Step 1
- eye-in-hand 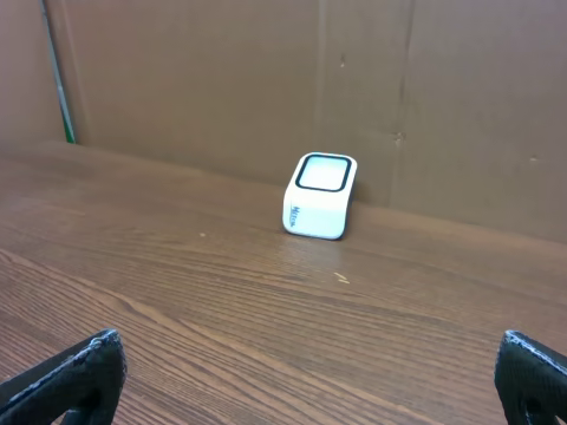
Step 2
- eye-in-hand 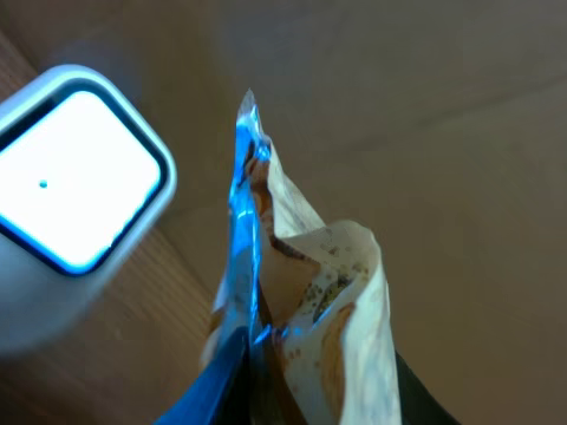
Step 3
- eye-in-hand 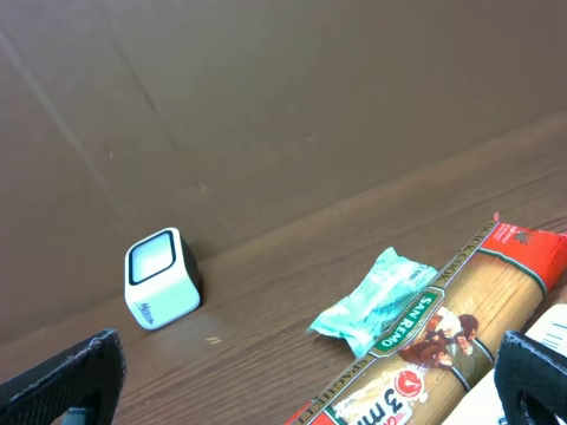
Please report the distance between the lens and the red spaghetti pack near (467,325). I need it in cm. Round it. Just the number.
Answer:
27
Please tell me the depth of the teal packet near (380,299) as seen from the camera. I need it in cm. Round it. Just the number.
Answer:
35
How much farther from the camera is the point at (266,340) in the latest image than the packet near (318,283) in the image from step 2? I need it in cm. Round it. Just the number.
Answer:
34
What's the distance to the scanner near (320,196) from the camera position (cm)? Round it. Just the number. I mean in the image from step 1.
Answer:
53
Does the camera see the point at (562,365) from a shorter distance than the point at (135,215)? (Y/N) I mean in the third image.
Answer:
Y.
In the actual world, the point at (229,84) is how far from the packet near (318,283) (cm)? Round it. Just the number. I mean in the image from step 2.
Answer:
23
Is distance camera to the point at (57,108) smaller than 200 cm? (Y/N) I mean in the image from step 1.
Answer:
Y.
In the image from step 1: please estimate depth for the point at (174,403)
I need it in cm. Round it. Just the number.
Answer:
30
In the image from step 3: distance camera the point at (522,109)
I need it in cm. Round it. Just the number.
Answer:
57
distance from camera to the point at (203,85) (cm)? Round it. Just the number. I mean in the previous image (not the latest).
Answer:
27
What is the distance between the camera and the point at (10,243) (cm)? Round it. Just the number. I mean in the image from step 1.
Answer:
53
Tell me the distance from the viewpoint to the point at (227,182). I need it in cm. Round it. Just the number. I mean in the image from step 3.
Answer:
63
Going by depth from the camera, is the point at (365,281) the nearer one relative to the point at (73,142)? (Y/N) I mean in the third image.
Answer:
Y.
